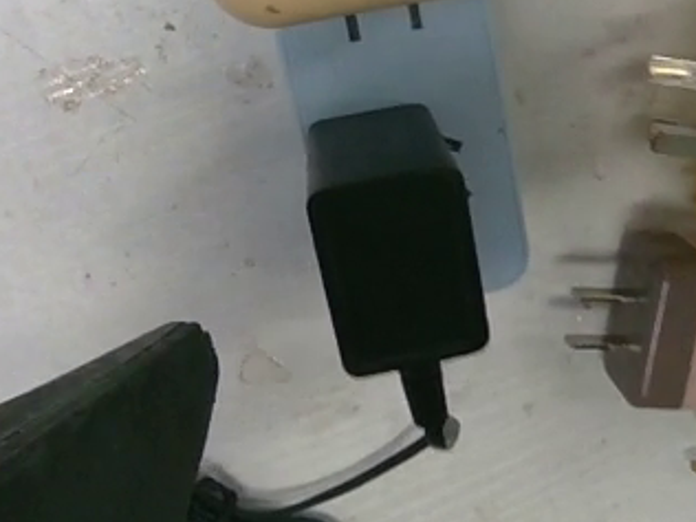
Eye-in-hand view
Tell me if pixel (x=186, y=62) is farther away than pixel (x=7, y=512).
yes
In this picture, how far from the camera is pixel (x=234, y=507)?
0.256 m
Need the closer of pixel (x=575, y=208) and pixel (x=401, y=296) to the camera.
pixel (x=401, y=296)
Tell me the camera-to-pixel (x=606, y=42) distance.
0.224 m
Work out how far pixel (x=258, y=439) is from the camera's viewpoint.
0.254 m
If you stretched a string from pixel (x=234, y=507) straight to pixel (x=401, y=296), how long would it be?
0.118 m
